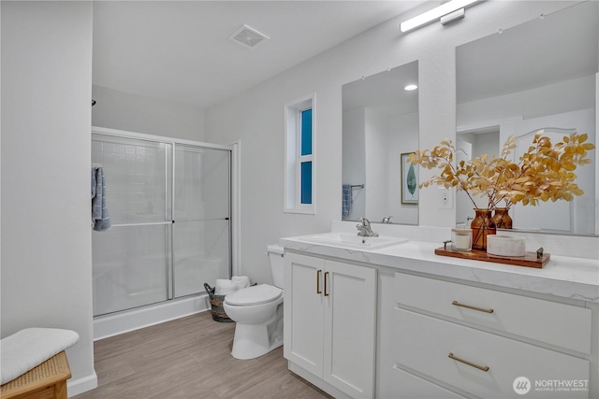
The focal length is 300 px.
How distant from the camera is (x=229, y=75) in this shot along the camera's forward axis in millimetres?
2977

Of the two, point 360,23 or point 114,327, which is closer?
point 360,23

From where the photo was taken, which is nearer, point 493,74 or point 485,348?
point 485,348

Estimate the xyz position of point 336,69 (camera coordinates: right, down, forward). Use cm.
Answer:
(30, -104, 237)

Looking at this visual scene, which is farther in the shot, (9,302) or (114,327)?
(114,327)

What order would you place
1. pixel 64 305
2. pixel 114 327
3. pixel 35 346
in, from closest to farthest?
1. pixel 35 346
2. pixel 64 305
3. pixel 114 327

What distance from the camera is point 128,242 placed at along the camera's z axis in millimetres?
2949

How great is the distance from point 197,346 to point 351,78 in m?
2.44

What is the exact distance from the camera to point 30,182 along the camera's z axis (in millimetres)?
1662

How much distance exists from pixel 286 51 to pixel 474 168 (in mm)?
1779

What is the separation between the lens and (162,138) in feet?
10.0

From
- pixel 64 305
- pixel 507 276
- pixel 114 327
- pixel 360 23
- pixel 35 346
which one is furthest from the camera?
pixel 114 327

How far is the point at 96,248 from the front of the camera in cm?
278

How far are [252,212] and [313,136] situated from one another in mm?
1195

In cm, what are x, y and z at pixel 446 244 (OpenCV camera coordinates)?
(80, 24, 159)

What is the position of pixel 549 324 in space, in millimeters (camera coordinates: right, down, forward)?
(832, 417, 982)

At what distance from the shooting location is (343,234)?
2.18 metres

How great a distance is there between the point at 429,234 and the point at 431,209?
0.15 meters

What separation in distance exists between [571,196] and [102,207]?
2570mm

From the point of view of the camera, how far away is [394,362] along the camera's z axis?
1.40 metres

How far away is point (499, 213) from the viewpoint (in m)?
1.50

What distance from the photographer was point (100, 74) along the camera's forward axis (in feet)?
9.67

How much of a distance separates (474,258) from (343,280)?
2.10ft
